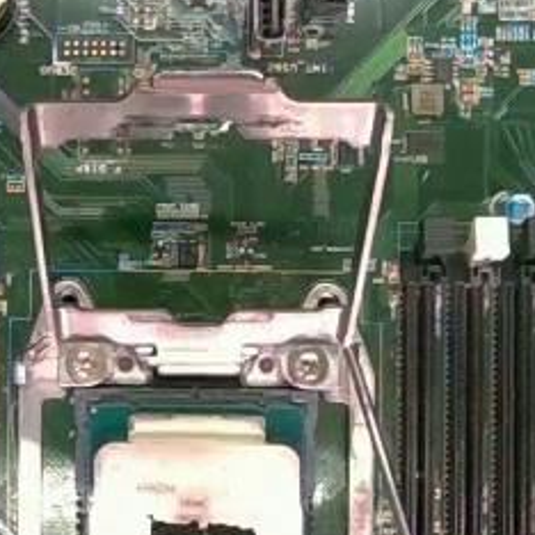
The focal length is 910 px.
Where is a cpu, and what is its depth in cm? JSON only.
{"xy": [197, 485], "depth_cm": 18.2}
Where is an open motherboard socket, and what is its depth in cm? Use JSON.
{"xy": [51, 504], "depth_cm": 19.5}
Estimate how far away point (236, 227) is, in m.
0.20
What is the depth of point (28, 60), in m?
0.20
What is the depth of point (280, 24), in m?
0.18
